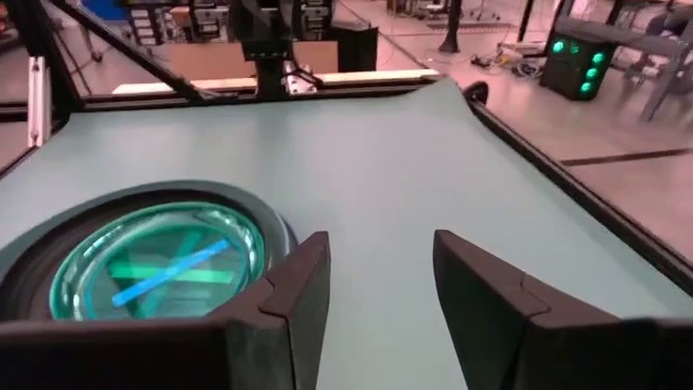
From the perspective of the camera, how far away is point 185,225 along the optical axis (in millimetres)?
337

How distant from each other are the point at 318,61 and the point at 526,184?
4.996ft

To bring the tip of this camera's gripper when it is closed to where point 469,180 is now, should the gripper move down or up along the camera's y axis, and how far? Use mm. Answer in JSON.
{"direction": "up", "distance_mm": 40}

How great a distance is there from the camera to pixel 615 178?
213.7cm

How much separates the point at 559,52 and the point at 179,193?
3784 mm

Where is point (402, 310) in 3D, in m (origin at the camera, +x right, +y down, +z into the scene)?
(0.048, 0.098, 0.303)

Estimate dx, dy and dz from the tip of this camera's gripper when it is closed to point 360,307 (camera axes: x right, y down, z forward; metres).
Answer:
(0.001, 0.077, 0.196)

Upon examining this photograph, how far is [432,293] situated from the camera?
31.8 cm

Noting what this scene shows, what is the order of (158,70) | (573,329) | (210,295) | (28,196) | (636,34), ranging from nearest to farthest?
1. (573,329)
2. (210,295)
3. (28,196)
4. (158,70)
5. (636,34)

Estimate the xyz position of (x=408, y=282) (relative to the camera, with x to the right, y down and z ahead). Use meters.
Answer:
(0.058, 0.079, 0.327)

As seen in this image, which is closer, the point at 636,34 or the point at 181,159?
the point at 181,159

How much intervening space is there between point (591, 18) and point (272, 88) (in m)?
4.094

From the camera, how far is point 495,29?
4.439 meters

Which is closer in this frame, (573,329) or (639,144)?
(573,329)

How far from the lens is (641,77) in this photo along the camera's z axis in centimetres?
328.9

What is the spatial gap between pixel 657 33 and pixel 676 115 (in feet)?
2.383

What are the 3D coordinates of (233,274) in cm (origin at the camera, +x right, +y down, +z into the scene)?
(-9.6, 6.6, 29.8)

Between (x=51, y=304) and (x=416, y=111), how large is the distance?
1.861ft

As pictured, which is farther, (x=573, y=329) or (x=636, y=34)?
(x=636, y=34)

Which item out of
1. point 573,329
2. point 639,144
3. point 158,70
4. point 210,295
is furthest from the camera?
point 639,144

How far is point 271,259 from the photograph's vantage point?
1.000 feet

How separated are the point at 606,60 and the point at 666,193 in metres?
1.567

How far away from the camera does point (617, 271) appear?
0.338m

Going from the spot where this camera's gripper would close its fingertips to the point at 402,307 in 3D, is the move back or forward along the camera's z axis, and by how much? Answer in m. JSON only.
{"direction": "forward", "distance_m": 0.196}

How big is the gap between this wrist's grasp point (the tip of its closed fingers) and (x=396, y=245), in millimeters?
261

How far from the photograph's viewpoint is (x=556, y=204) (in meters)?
0.422

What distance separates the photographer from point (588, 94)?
10.318 ft
